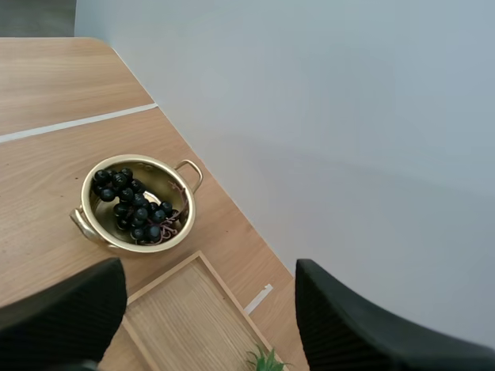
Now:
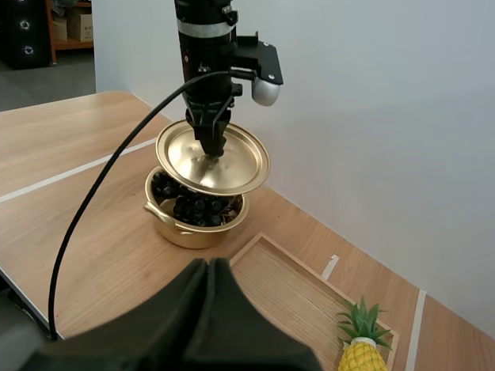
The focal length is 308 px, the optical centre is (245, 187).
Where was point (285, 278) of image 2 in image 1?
[209, 305]
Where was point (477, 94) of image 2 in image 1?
[448, 190]
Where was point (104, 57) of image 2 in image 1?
out of view
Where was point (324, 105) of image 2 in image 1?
[300, 140]
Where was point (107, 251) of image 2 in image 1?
[26, 243]
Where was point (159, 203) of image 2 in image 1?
[97, 202]
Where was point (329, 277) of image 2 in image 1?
[255, 308]
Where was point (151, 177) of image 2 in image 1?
[93, 174]
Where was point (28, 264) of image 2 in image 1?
out of view
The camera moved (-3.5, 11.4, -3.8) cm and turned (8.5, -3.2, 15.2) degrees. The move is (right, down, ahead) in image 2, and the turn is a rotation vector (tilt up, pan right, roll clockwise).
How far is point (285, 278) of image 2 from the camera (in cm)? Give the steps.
In image 1: (209, 305)
Lens distortion: small
With the camera's turn undone = (209, 305) rotated by (-8.5, 3.2, -15.2) degrees = (265, 364)
Parallax in y = 364 - 278 = 86 px
Pixels from centre = 364 - 187 = 177 px
Depth = (focal length * move down - pixels from centre * move ahead) / parallax = (308 * 11.4 - 177 * (-3.8)) / 86 = (3511.2 - (-672.6)) / 86 = 4183.8 / 86 = 48.6 cm
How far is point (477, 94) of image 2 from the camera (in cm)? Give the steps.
In image 1: (448, 190)
Lens distortion: small
With the camera's turn undone = (448, 190) rotated by (-8.5, 3.2, -15.2) degrees = (473, 178)
Parallax in y = 178 - 94 = 84 px
Pixels from centre = 178 - 187 = -9 px
Depth = (focal length * move down - pixels from centre * move ahead) / parallax = (308 * 11.4 - (-9) * (-3.8)) / 84 = (3511.2 - 34.2) / 84 = 3477 / 84 = 41.4 cm
